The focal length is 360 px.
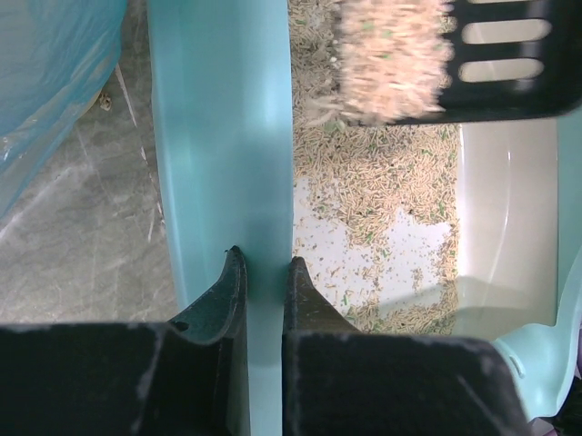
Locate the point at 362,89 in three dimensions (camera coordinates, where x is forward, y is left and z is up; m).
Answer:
(0.128, -0.026, 0.047)

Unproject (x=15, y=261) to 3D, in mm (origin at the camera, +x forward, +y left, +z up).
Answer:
(224, 175, -26)

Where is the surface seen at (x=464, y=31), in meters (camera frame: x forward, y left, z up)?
(0.146, -0.072, 0.078)

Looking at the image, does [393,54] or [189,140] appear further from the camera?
[189,140]

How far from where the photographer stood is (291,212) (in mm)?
131

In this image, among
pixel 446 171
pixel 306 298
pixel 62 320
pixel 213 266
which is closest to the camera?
pixel 306 298

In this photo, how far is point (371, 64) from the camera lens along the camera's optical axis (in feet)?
0.418

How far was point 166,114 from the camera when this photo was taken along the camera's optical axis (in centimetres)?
16.7

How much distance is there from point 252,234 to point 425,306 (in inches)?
11.77

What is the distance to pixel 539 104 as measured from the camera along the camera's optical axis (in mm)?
147

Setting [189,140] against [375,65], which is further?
[189,140]

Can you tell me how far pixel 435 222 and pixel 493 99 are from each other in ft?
0.775

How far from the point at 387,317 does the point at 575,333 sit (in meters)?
0.157

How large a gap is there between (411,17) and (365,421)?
14.2cm

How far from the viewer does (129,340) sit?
33 millimetres

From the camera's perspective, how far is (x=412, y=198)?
35.3cm

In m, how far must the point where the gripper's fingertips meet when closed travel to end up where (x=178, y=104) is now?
0.088

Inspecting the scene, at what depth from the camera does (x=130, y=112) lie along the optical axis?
245mm

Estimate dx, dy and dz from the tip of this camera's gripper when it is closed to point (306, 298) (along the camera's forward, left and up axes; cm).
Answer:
(-5.3, -1.1, -0.3)

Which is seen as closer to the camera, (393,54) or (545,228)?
(393,54)

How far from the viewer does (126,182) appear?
0.248 metres

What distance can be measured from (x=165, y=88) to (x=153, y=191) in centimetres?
10.7

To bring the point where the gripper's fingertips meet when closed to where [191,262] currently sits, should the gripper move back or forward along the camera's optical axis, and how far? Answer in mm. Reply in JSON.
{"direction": "forward", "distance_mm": 27}

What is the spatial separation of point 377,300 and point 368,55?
0.869 feet

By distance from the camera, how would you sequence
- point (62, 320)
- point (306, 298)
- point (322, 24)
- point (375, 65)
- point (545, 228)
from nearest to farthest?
point (306, 298) < point (375, 65) < point (62, 320) < point (322, 24) < point (545, 228)

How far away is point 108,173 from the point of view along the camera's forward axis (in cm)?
24.3

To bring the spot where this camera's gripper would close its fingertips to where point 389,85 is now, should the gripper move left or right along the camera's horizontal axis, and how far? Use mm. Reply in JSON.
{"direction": "right", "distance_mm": 43}
